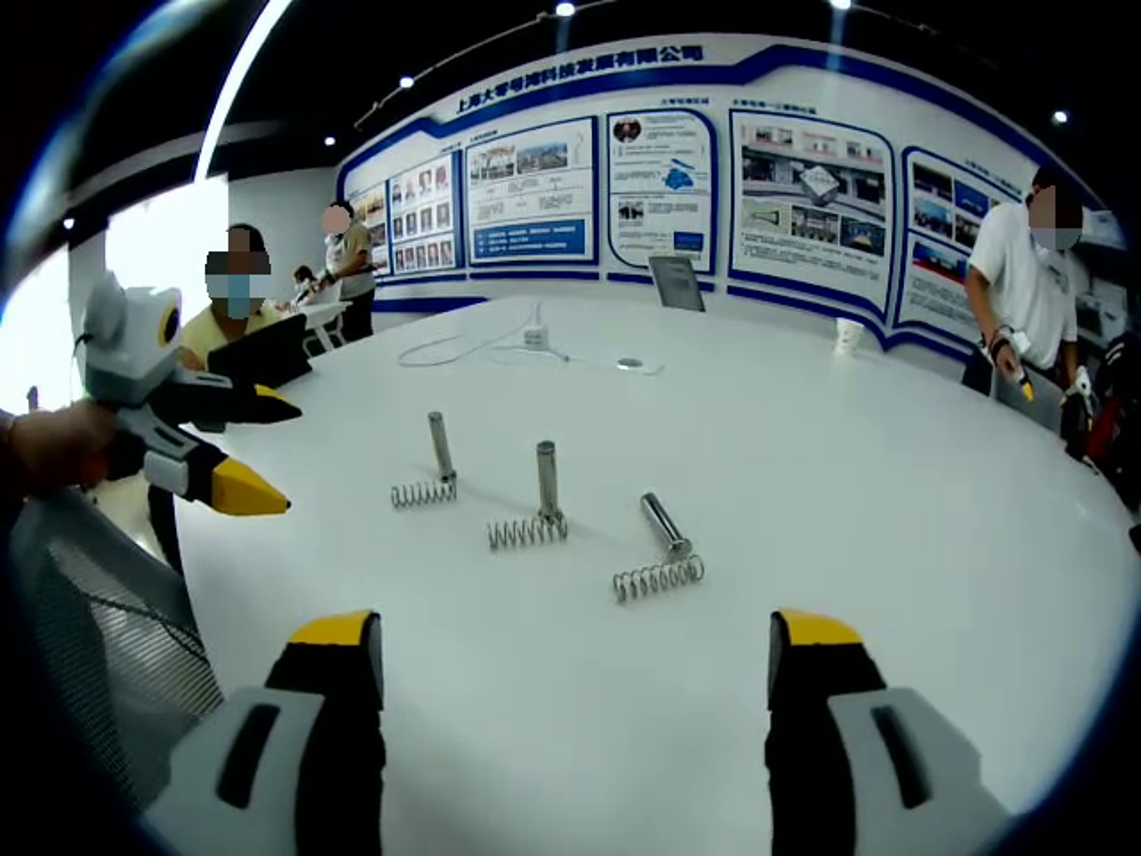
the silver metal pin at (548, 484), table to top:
5.6 cm
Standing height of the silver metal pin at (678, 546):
1.5 cm
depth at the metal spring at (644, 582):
19.7 cm
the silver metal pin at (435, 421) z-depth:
26.9 cm
